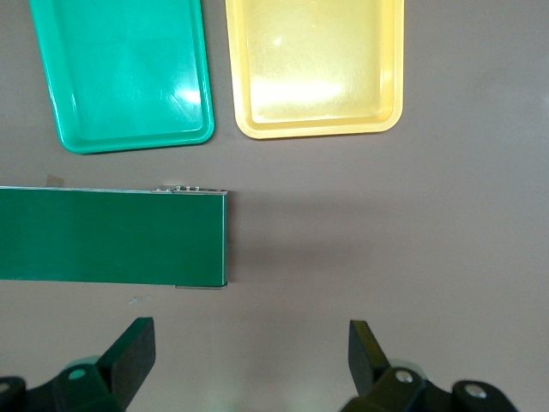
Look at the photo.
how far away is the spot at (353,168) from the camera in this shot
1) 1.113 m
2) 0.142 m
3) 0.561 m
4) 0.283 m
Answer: 3
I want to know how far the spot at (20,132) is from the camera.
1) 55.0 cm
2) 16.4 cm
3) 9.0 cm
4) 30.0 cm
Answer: 1
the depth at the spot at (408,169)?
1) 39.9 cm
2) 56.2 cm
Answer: 2
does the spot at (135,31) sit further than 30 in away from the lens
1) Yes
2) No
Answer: 2
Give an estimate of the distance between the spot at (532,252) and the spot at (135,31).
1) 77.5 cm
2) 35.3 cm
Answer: 1
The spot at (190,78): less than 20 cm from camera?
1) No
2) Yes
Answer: 1
